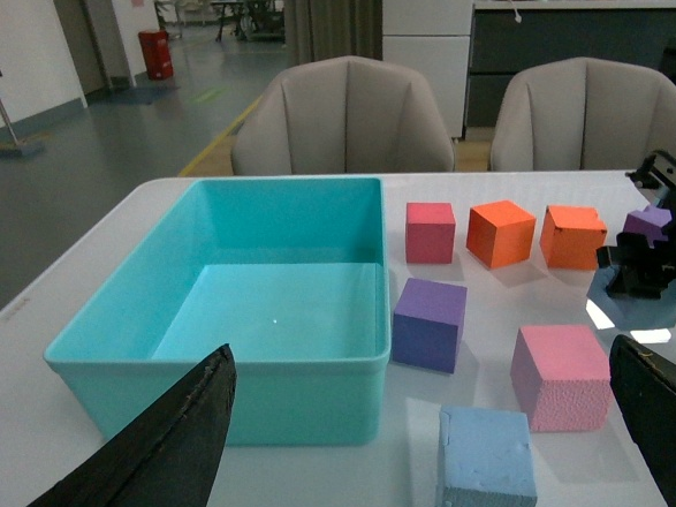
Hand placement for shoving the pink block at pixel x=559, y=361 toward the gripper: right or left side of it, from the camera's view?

Right.

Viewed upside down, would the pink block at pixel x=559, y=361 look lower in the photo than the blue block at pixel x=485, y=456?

Yes.

